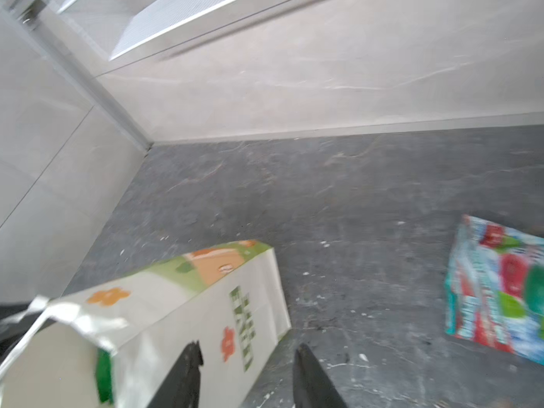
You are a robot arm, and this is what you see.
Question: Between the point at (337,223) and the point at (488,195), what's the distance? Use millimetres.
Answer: I get 190 mm.

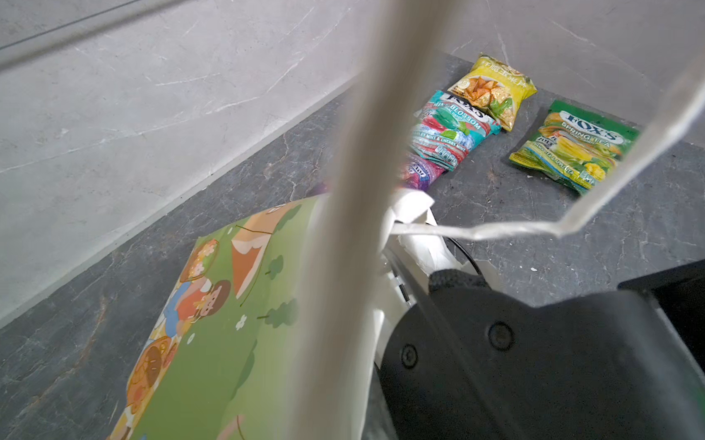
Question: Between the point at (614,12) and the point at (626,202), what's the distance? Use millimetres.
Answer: I get 320 mm.

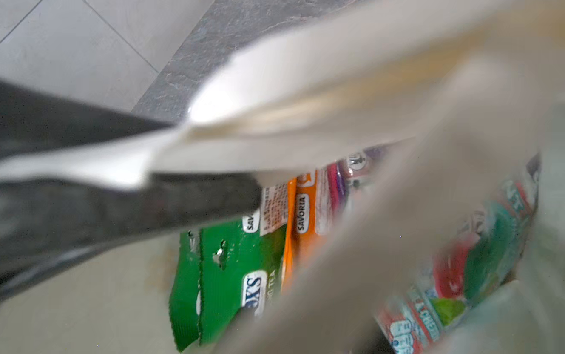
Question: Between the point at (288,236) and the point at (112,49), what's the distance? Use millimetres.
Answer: I get 597 mm.

